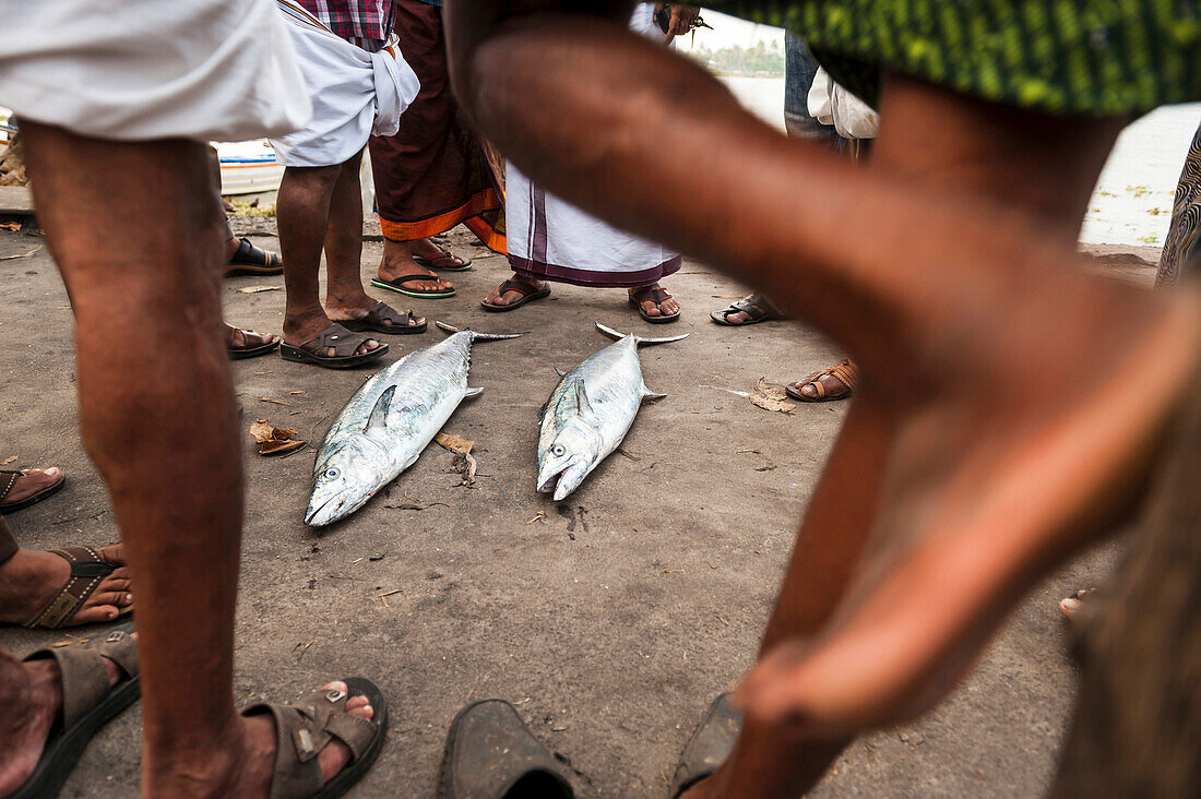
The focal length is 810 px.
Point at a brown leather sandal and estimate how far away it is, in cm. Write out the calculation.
Position in the image: (317, 734)
Edge pixels: (272, 778), (382, 694)
Size in pixels = sqrt((382 - 272)^2 + (778 - 694)^2) = 138 px
True size: about 14.8 cm
Depth = focal length * true size / size in pixels = 810 * 14.8 / 138 = 86.9 cm
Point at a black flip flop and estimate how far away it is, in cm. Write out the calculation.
Position in the image: (413, 290)
Edge pixels: (371, 282), (455, 293)
Size in pixels = sqrt((455 - 371)^2 + (293 - 282)^2) = 85 px
True size: about 25.7 cm
Depth = focal length * true size / size in pixels = 810 * 25.7 / 85 = 244.9 cm
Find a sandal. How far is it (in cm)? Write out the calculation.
Position in the image: (74, 586)
Edge pixels: (44, 627), (100, 556)
Size in pixels = sqrt((100 - 44)^2 + (627 - 556)^2) = 90 px
True size: about 11.5 cm
Depth = focal length * true size / size in pixels = 810 * 11.5 / 90 = 103.5 cm
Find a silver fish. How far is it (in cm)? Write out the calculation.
Position in the image: (391, 424)
Edge pixels: (304, 520), (475, 332)
Size in pixels = sqrt((475 - 304)^2 + (520 - 332)^2) = 254 px
True size: about 45.6 cm
Depth = focal length * true size / size in pixels = 810 * 45.6 / 254 = 145.4 cm
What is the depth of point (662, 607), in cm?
109.7
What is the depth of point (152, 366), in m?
0.68
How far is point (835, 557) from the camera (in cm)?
63.7
